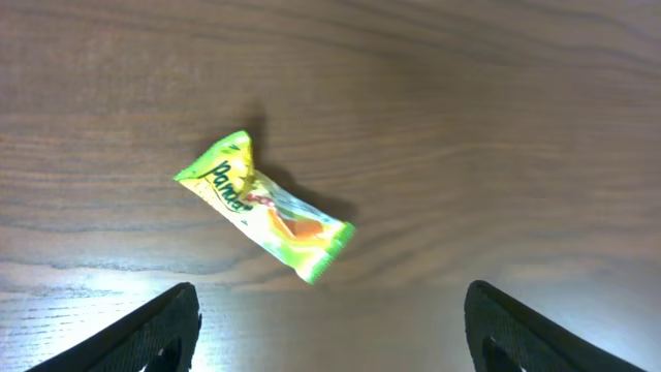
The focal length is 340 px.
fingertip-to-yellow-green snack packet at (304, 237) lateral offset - left 1.8 cm
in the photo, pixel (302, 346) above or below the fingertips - below
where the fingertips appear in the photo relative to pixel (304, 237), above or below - below
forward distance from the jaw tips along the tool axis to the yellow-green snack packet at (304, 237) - 13.4 cm
